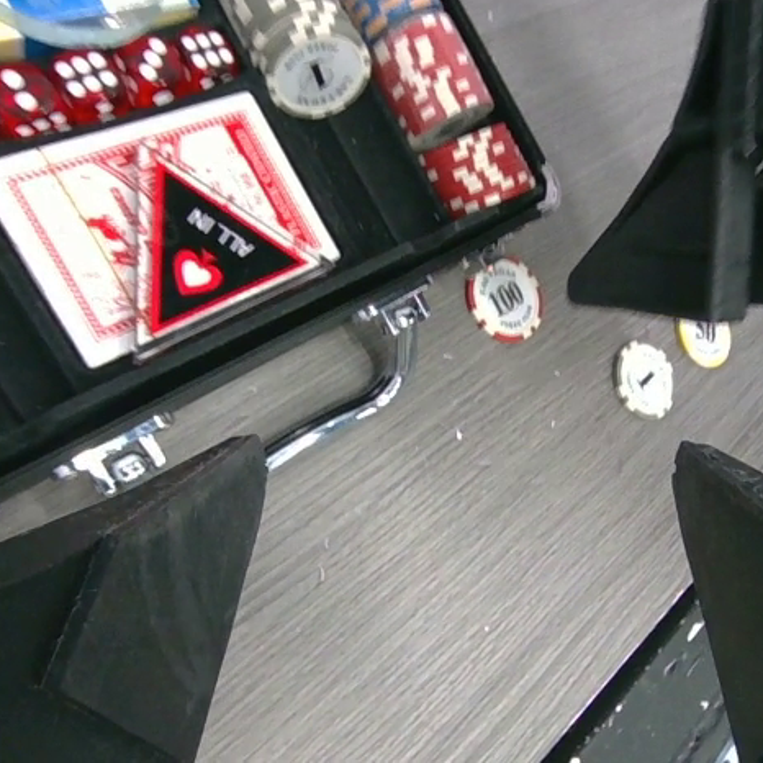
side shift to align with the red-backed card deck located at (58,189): Left: 12.1 cm
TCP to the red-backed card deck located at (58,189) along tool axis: 9.4 cm
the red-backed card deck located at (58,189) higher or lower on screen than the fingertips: Higher
